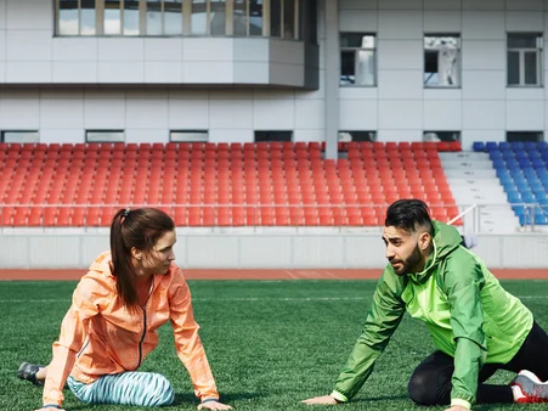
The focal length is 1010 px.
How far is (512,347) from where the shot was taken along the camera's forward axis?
5.83 m

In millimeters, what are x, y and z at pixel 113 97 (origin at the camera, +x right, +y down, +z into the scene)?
(-5131, -3440, 32360)

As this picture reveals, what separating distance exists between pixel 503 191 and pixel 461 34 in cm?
621

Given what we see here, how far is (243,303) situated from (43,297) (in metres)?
3.73

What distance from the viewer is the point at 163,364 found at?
8350mm

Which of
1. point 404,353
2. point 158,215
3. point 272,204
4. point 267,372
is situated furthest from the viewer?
point 272,204

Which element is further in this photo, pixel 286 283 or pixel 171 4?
pixel 171 4

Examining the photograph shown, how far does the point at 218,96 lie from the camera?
32463mm

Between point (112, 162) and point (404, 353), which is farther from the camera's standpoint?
point (112, 162)

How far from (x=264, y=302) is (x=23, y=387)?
8883mm

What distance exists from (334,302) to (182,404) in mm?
9713

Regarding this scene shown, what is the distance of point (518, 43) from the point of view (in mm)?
33733

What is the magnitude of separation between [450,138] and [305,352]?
82.2ft

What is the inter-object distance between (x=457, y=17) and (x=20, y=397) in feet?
94.7

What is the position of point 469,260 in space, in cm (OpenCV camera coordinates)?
(106, 30, 544)

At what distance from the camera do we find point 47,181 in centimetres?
2957

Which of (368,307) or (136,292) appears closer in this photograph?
(136,292)

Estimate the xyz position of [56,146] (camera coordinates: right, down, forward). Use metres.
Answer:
(-6.80, -1.84, 31.60)

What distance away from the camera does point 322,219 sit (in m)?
27.2

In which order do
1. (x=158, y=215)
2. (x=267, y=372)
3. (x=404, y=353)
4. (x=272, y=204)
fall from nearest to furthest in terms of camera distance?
(x=158, y=215), (x=267, y=372), (x=404, y=353), (x=272, y=204)

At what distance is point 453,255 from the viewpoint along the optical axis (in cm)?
542

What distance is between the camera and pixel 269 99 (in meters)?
32.6

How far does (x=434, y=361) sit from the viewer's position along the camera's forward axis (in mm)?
6006
